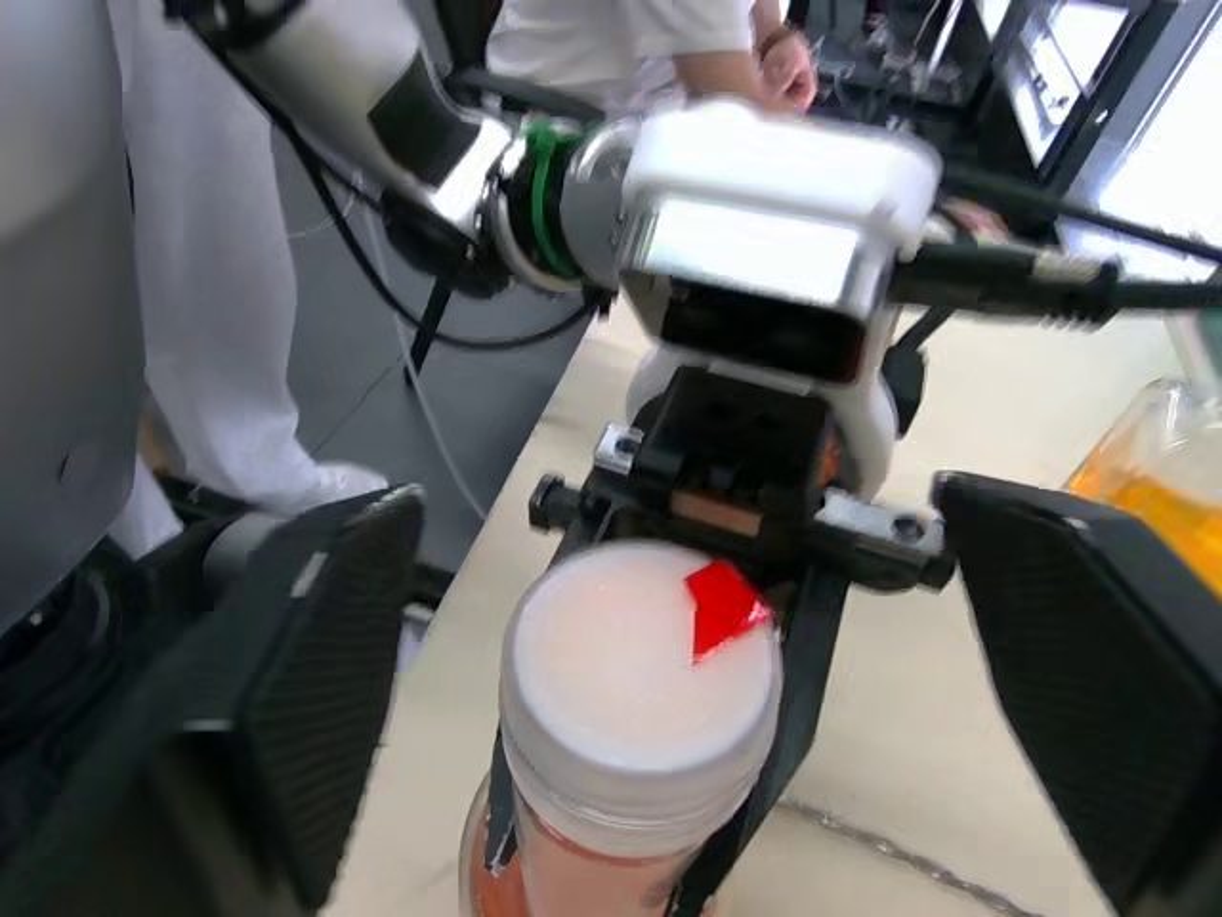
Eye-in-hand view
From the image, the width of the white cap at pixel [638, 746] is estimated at 1.5 inches.
